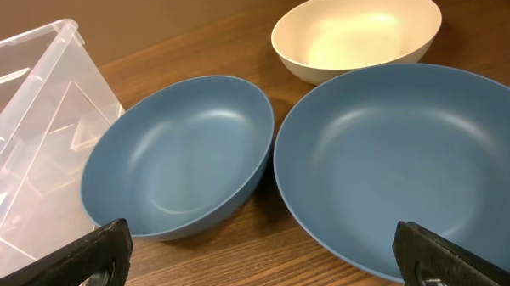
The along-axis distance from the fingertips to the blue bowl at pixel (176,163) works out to 7.8 inches.
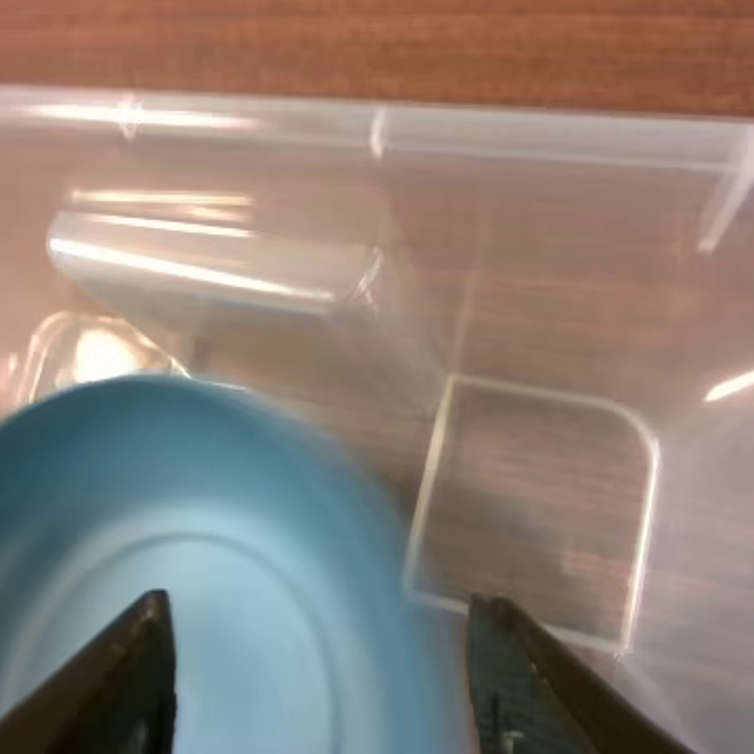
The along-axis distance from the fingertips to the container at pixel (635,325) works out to 4.3 inches.
